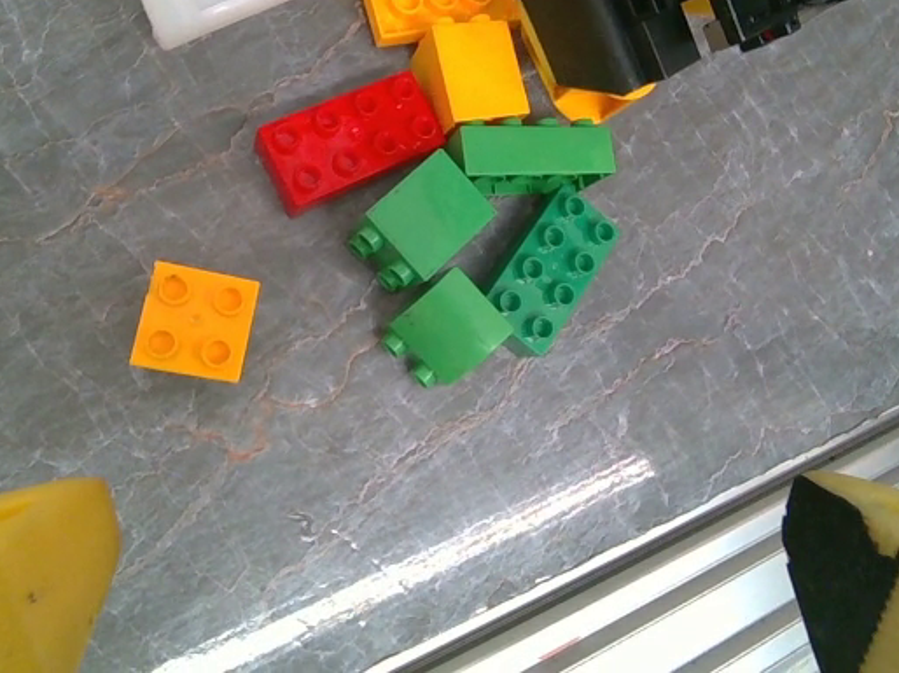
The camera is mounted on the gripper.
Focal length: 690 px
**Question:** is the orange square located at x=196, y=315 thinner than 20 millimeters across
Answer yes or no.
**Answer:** no

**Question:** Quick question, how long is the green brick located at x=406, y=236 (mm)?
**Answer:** 47 millimeters

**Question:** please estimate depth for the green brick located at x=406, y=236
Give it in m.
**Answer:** 0.238 meters

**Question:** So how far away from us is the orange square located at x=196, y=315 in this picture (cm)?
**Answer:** 20.5 centimeters

